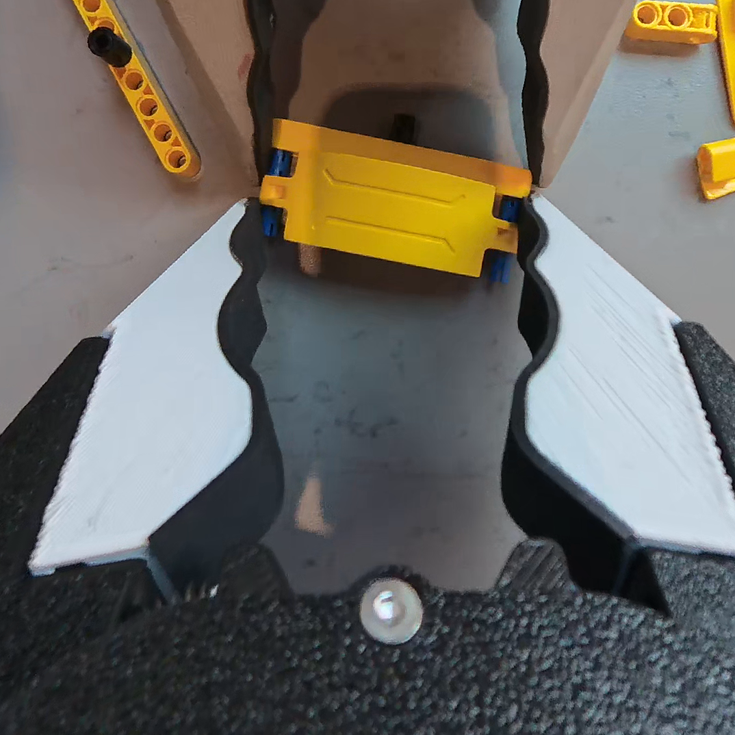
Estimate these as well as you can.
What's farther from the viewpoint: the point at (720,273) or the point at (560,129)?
point at (720,273)
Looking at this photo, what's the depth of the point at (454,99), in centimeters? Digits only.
14.0
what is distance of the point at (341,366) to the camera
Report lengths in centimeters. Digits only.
15.5
